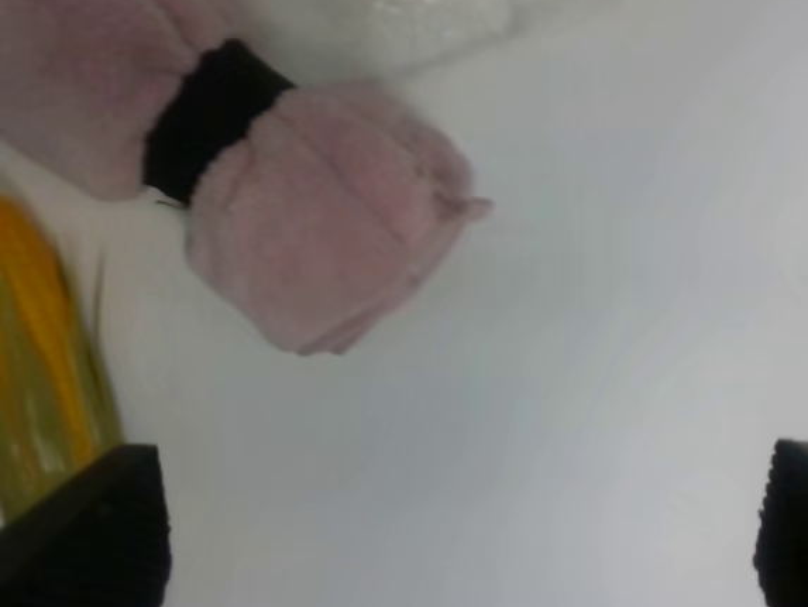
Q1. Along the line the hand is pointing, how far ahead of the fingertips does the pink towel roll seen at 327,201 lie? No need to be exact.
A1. 0.16 m.

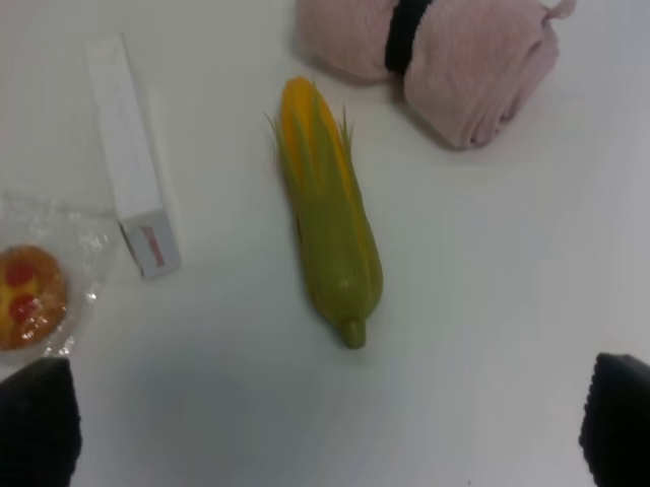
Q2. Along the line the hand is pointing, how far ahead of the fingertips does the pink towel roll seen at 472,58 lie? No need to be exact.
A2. 0.29 m.

